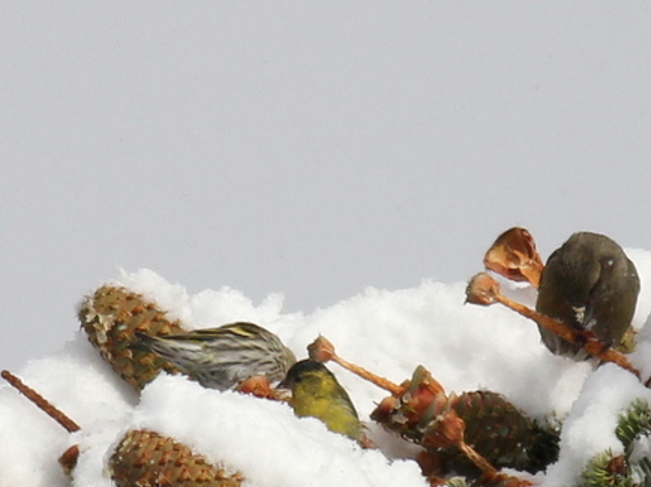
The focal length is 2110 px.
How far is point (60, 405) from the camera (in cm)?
137.8
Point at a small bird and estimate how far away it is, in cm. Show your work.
Position in the image: (222, 354)
Endpoints: (138, 345), (294, 358)
Size in the image = √((294 - 138)² + (358 - 345)²) = 157 px
True size ≈ 10.4 cm
Depth = focal length × true size / size in the image = 2110 × 10.4 / 157 = 139.8 cm
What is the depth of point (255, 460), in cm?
115.0
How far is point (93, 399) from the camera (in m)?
1.39
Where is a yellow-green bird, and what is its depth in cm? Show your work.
Position in the image: (321, 397)
Endpoints: (291, 367), (360, 436)
Size in the image = √((360 - 291)² + (436 - 367)²) = 98 px
True size ≈ 6.2 cm
Depth = focal length × true size / size in the image = 2110 × 6.2 / 98 = 133.5 cm
